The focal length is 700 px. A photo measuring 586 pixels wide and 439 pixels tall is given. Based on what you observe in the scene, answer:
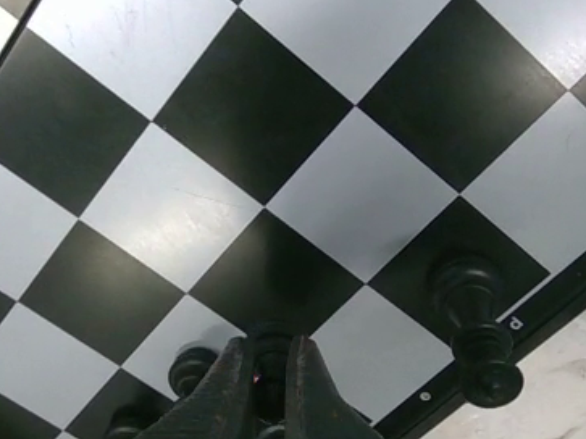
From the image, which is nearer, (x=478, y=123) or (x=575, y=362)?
(x=478, y=123)

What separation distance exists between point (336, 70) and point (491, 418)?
121mm

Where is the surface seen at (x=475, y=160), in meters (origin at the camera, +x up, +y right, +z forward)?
(0.013, 0.040, 0.155)

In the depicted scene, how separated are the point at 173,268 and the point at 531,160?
0.287 ft

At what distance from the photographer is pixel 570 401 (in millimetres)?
204

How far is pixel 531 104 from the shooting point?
14.8 centimetres

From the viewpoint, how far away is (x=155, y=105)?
0.15m

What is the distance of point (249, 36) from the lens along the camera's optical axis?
0.15 meters

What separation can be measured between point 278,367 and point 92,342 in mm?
67

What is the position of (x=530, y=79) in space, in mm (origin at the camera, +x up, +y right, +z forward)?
(29, 49, 146)

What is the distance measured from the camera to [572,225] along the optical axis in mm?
160

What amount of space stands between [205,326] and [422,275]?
0.06m

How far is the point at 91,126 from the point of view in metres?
0.16

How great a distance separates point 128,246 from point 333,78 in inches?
2.52

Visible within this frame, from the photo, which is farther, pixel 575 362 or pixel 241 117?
pixel 575 362

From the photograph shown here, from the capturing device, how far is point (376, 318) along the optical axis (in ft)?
0.57

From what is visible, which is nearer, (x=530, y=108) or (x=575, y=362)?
(x=530, y=108)

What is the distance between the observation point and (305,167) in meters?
0.16

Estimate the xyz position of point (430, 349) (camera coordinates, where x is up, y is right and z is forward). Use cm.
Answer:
(-3.4, 3.5, 17.8)

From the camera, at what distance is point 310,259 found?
168 millimetres

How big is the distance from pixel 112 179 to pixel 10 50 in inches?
1.34
